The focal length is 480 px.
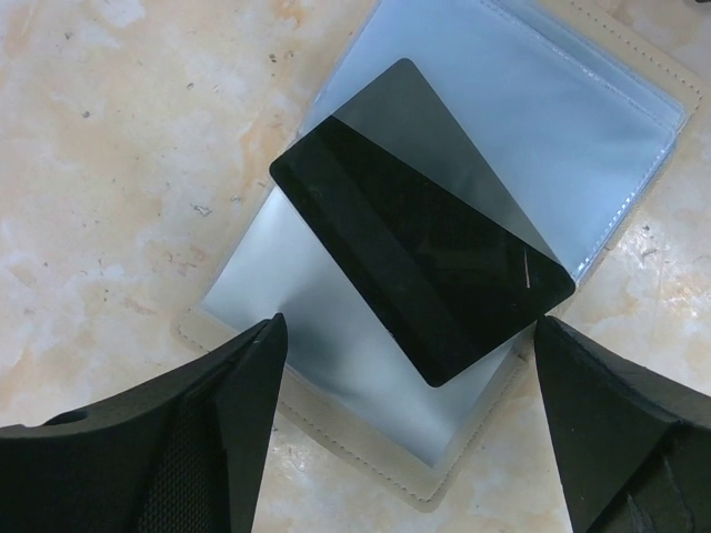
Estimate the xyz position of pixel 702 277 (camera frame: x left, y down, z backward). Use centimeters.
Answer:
(-11.0, 0.3, -14.1)

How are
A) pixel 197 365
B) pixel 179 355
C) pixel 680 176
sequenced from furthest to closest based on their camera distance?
1. pixel 179 355
2. pixel 680 176
3. pixel 197 365

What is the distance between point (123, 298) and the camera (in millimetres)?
168

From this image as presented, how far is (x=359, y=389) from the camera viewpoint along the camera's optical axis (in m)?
0.16

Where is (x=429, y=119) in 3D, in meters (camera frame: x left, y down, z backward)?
(-0.023, -0.045, -0.144)

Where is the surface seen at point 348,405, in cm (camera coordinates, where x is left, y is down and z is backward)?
(0.2, 4.5, -15.8)

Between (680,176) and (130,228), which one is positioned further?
(130,228)

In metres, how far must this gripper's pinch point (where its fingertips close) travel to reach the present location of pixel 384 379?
0.02

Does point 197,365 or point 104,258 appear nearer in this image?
point 197,365

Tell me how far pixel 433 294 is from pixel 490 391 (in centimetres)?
3.8

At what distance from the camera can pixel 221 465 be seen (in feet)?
0.33

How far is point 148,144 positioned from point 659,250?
0.17 metres

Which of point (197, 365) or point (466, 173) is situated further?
point (466, 173)

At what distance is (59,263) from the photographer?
17.1 centimetres

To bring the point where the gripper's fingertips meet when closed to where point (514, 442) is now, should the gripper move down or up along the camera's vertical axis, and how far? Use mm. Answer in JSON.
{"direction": "down", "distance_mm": 38}

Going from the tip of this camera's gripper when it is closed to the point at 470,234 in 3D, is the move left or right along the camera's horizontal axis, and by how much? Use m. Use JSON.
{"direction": "right", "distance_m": 0.018}

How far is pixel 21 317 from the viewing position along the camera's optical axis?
17.4 cm

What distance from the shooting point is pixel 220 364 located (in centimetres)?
10.6

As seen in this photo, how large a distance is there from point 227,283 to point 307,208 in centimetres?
3.8

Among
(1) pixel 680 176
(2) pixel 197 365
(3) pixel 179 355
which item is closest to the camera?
(2) pixel 197 365

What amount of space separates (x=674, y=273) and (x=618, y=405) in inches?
3.22

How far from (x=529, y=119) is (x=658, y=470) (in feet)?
0.35

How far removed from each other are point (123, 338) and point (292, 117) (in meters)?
0.09

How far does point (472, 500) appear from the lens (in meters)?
0.15

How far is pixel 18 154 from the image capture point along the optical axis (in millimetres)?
171

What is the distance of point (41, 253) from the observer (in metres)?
0.17

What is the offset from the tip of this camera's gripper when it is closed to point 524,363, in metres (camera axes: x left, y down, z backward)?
(-0.038, 0.012, -0.002)
